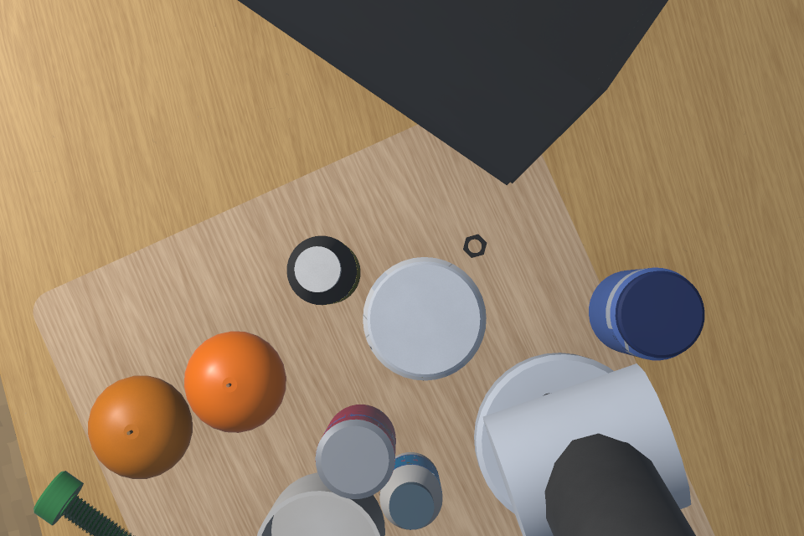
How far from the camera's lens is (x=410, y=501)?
3.069 feet

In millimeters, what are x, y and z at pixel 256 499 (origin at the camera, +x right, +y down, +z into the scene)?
(-110, 175, 1065)

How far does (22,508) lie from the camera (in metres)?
1.779

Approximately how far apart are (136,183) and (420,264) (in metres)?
0.247

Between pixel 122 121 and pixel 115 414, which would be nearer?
pixel 115 414

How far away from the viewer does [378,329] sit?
38.01 inches

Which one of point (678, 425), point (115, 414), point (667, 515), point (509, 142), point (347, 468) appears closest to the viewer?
point (667, 515)

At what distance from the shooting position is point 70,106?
1071mm

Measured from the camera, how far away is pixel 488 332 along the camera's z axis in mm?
1067

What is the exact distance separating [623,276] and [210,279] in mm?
313

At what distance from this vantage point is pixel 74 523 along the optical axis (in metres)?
1.042

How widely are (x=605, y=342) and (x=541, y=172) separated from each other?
0.457 feet

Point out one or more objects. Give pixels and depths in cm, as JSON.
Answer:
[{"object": "jar", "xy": [646, 313], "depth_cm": 93.1}, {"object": "nut", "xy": [480, 239], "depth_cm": 105.9}]

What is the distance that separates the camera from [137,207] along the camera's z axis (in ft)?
3.510

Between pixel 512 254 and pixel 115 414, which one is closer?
pixel 115 414

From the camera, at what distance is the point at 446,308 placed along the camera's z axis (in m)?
0.966

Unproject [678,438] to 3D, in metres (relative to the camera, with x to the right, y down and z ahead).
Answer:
(0.210, 0.129, 1.067)

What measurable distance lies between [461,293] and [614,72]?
1.332ft
